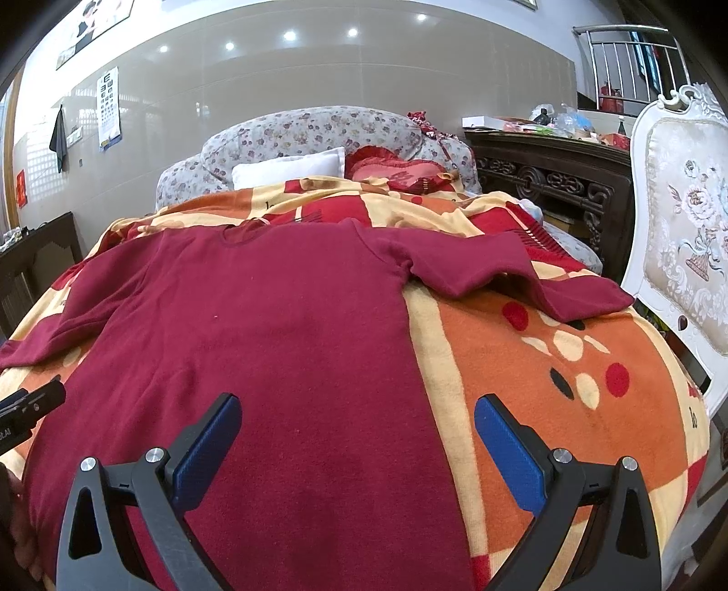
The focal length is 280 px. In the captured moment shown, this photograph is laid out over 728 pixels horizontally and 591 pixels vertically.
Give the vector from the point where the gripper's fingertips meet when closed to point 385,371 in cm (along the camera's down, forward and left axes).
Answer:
(0.2, 5.3, -1.6)

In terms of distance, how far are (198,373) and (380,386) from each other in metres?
0.14

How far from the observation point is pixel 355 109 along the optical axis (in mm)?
880

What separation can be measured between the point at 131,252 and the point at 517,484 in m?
0.49

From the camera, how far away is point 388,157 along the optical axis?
91.6cm

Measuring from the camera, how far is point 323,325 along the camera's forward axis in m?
0.22

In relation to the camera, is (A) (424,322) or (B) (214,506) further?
(A) (424,322)

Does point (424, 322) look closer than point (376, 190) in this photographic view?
Yes

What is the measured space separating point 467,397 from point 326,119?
1063 millimetres

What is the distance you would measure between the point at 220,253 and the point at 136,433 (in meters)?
0.26

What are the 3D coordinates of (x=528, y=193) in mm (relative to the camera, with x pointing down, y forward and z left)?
(-487, 901, -681)

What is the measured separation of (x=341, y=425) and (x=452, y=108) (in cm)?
157.3

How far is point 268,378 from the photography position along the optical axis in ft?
0.61

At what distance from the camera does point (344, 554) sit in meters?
0.09

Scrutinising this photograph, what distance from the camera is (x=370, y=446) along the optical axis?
0.14 m

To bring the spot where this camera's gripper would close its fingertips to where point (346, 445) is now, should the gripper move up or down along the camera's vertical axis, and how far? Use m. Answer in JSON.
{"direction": "down", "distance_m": 0.037}

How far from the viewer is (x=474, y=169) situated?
974 millimetres

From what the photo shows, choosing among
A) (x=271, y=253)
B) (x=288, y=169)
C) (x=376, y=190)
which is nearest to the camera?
(x=271, y=253)

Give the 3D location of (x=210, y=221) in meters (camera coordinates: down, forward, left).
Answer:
(-0.193, 0.503, 0.310)

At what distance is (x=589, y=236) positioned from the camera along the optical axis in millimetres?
684

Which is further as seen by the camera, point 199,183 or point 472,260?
point 199,183

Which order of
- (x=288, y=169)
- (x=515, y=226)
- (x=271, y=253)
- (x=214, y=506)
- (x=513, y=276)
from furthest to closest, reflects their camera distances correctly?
(x=288, y=169) > (x=515, y=226) > (x=271, y=253) > (x=513, y=276) > (x=214, y=506)

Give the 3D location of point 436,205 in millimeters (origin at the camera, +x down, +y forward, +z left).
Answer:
(-241, 573, -173)

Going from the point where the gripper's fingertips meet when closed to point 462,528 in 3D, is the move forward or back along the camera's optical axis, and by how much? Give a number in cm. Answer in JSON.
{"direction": "back", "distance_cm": 3.3}

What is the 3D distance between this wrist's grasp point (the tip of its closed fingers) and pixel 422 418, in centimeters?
4.9

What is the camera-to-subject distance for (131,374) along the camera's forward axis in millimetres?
184
